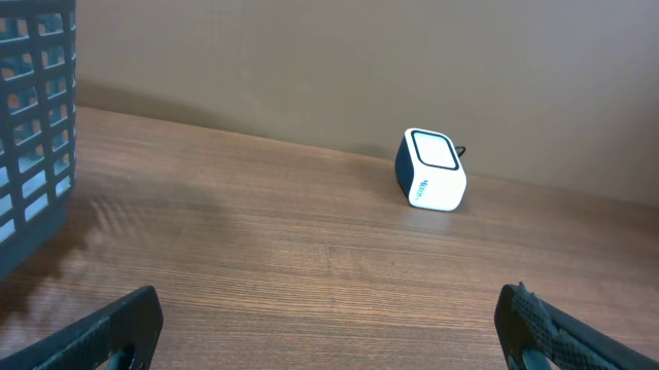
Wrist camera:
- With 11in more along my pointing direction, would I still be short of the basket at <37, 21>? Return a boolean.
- False
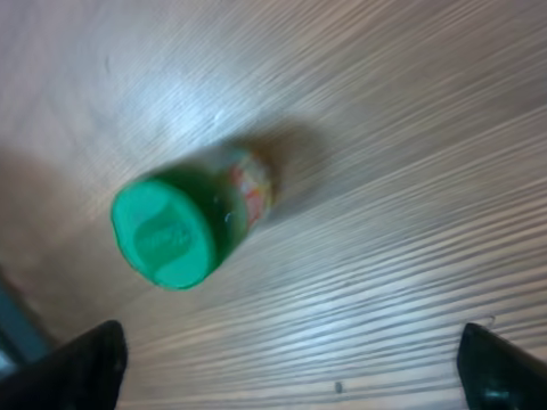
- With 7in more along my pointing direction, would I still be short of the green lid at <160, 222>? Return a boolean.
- False
